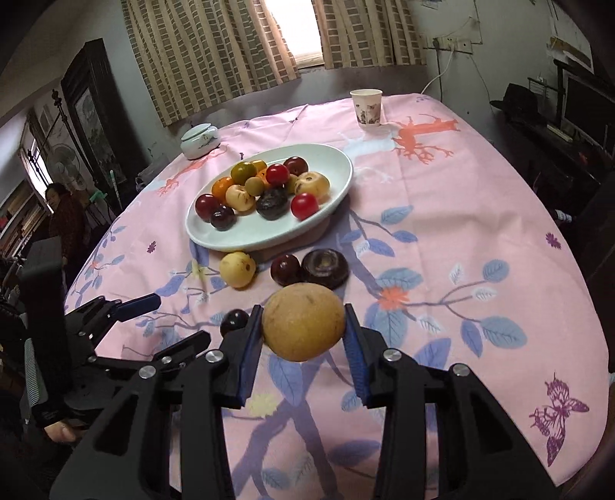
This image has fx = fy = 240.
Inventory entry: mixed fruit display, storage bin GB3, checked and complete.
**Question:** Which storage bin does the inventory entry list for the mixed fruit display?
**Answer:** Bin GB3

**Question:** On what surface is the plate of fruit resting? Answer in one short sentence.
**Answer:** It is resting on a table covered with a pink cloth printed with leaves and flowers.

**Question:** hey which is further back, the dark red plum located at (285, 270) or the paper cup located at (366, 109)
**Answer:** the paper cup

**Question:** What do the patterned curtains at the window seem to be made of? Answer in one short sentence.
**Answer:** They seem to be made of woven fabric.

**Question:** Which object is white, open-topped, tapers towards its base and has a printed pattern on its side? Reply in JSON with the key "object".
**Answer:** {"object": "cup"}

